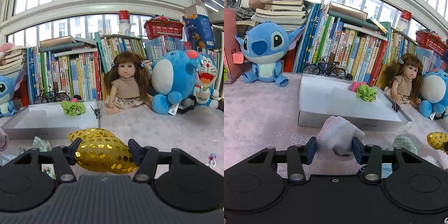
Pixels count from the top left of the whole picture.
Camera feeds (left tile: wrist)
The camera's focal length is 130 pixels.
So is the books near (75, 75) further from the camera than 30 centimetres, would you say?
1) No
2) Yes
2) Yes
So is the point at (153, 34) further from the camera than 100 centimetres, would you say?
1) Yes
2) No
2) No
So is the pink cloth near (175, 134) further from the camera than 60 centimetres, would you say?
1) No
2) Yes
1) No
So is the point at (184, 47) further from the camera than 90 centimetres, would you say?
1) No
2) Yes
1) No
So is the point at (65, 167) further from the camera than 20 centimetres, would you say?
1) No
2) Yes
1) No
So is the point at (107, 168) further from the camera than 7 centimetres, would you say?
1) No
2) Yes
2) Yes
